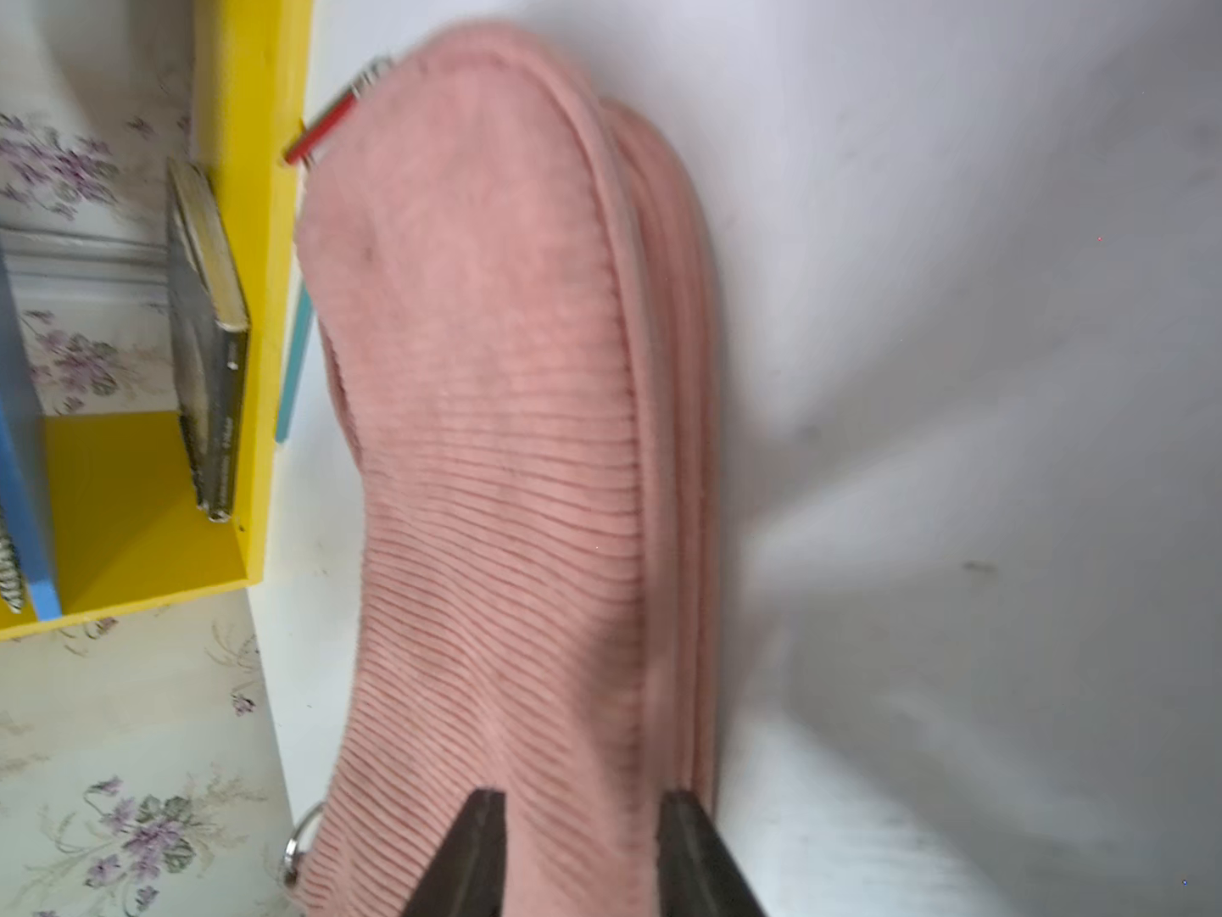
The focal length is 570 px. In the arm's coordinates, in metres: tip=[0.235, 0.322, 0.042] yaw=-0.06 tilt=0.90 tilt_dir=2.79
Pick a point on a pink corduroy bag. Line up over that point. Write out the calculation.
Pink corduroy bag: at (504, 253)
Where the gripper would land: (637, 780)
Error right in the image ≈ -0.035 m
Error up in the image ≈ 0.088 m
Image right, in the arm's axes = (cos(yaw), sin(yaw)) = (cos(-0.06), sin(-0.06)) = (0.998, -0.060)
Image up, in the arm's axes = (-sin(yaw), cos(yaw)) = (0.060, 0.998)
Move = error right · image right + error up · image up = -0.035 · (0.998, -0.060) + 0.088 · (0.060, 0.998) = (-0.030, 0.090) m
New position = tip + move = (0.235, 0.322) + (-0.030, 0.090) = (0.205, 0.412) m
Length of the move = √((-0.030)² + 0.090²) = 0.095 m
Lined up already (within 0.02 m)? 0.095 ≥ 0.02, so no
